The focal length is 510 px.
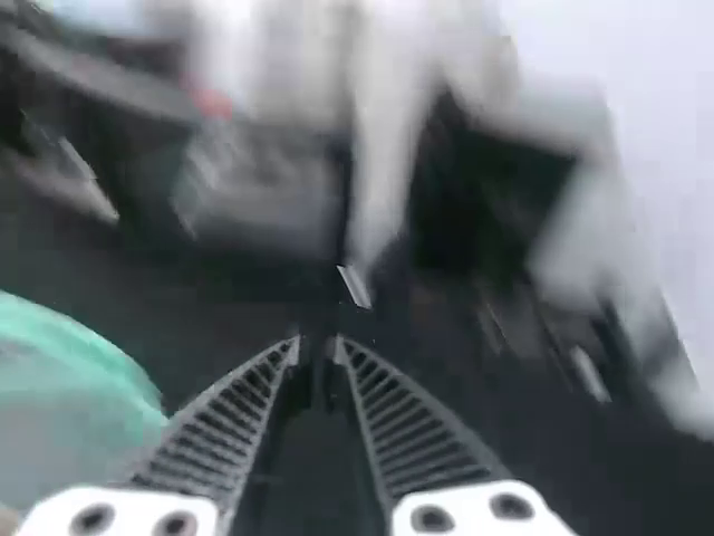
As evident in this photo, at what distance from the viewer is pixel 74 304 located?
49.4cm

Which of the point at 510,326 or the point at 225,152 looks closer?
the point at 225,152

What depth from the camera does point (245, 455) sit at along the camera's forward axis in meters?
0.09

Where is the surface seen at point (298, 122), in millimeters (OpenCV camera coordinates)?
(-72, -191, 698)

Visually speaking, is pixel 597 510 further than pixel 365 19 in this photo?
No

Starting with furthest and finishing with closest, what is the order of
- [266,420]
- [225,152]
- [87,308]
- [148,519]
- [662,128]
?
1. [662,128]
2. [225,152]
3. [87,308]
4. [266,420]
5. [148,519]

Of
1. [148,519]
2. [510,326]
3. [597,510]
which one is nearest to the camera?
[148,519]

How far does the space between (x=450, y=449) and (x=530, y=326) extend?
1521mm

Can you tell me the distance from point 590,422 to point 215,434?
44.8 centimetres

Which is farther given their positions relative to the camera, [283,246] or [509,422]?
[283,246]

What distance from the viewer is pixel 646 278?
55.65 inches

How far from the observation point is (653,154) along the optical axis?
46.75 inches

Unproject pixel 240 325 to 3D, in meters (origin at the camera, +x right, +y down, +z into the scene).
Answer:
(-0.109, 0.063, 0.499)

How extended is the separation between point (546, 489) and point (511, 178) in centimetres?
114.0

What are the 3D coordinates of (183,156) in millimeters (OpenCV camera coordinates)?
(-253, -157, 767)

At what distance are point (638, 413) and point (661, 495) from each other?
0.266 ft

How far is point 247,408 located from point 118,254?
1.724 ft

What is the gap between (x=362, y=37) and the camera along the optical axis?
77.3 centimetres

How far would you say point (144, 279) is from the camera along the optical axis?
1.758 ft

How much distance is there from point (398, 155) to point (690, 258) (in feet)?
2.79

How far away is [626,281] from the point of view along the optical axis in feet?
4.78

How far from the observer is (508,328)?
1.49 meters

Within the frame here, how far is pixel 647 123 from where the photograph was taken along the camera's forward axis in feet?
3.75
